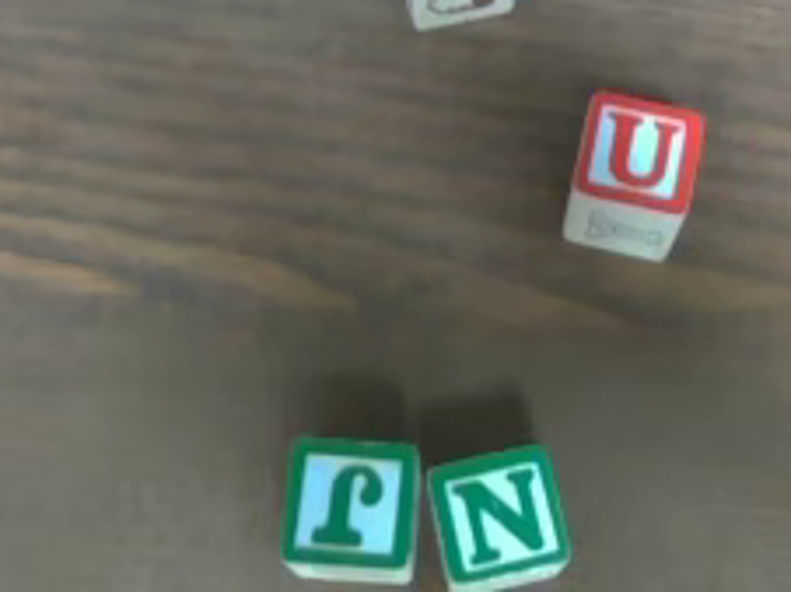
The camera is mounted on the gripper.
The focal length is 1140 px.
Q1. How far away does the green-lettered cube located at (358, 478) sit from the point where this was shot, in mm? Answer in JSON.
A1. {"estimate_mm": 268}

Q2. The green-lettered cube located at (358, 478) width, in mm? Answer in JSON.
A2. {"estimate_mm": 29}

